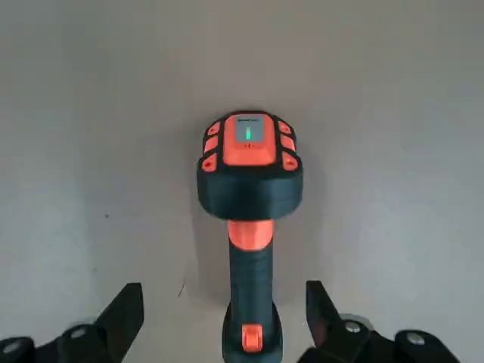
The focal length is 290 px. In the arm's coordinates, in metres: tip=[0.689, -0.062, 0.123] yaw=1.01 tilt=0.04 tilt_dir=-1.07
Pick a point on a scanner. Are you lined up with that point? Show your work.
Scanner: pixel (250, 197)
Spot straight below the gripper: (231, 254)
Error right in the image ≈ 0.013 m
Error up in the image ≈ 0.043 m
Image right, in the arm's axes = (cos(yaw), sin(yaw)) = (cos(1.01), sin(1.01)) = (0.532, 0.847)
Image up, in the arm's axes = (-sin(yaw), cos(yaw)) = (-0.847, 0.532)
Move = error right × image right + error up × image up = 0.013 × (0.532, 0.847) + 0.043 × (-0.847, 0.532) = (-0.030, 0.034) m
New position = tip + move = (0.689, -0.062) + (-0.030, 0.034) = (0.659, -0.028) m
Length of the move = √((-0.030)² + 0.034²) = 0.045 m
Lined up (within 0.02 m)? 0.045 ≥ 0.02, so no
